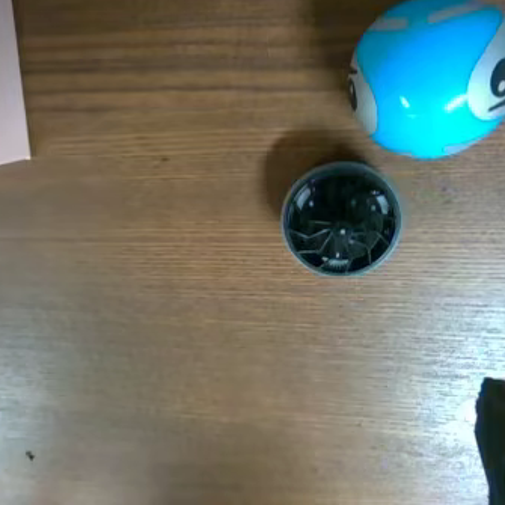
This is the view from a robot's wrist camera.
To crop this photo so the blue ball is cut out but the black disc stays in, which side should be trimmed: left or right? Right
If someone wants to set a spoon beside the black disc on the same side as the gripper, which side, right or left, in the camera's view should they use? Left
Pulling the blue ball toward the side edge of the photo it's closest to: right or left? Right
